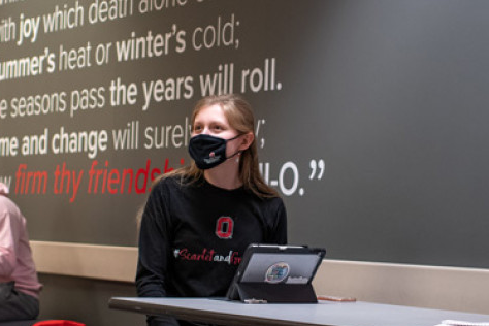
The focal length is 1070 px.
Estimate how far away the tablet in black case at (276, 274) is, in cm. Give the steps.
Edge pixels: (226, 294), (317, 298)
Actual span: about 25.5 cm
Span in pixels = sqrt((317 - 226)^2 + (298 - 294)^2) = 91 px
Depth = focal length * actual span / span in pixels = 1070 * 25.5 / 91 = 299.8 cm
